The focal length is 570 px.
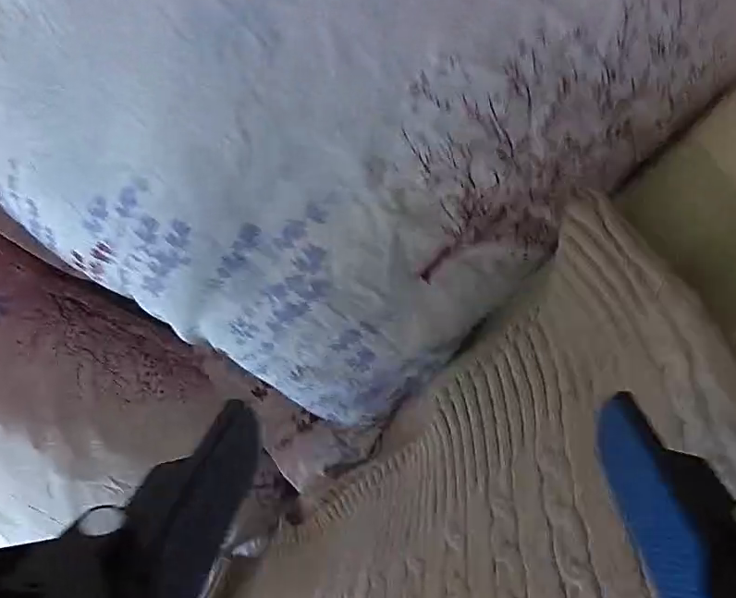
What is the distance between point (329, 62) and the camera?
13.9 cm

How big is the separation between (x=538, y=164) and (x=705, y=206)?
2.13 inches

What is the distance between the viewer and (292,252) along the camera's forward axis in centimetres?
20.1

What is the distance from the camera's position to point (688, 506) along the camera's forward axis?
0.072 meters

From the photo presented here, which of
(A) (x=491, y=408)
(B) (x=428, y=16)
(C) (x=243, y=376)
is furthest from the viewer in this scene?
(C) (x=243, y=376)

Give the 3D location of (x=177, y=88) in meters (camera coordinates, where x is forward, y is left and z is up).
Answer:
(0.153, 0.057, 0.060)

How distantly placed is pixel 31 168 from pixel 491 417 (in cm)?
21.1

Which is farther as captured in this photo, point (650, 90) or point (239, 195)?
point (239, 195)

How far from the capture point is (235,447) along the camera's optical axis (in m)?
0.106

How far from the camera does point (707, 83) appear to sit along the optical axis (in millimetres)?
141

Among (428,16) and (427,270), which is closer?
(428,16)

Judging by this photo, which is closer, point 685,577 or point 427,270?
point 685,577

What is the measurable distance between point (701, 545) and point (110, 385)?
0.316m

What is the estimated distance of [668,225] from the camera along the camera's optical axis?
16.1 centimetres

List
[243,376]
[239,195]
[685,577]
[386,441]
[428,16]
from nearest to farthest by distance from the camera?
[685,577]
[428,16]
[239,195]
[386,441]
[243,376]

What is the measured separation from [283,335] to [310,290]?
0.042m

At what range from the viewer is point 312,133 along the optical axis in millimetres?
158

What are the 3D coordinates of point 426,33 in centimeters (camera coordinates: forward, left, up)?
(13.0, -1.4, 6.6)

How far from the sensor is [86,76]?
6.26 inches

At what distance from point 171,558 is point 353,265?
5.52 inches

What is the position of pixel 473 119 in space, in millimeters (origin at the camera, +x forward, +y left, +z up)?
(151, -29, 50)

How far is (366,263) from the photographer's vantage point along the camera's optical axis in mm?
203

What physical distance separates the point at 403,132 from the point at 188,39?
0.219 feet
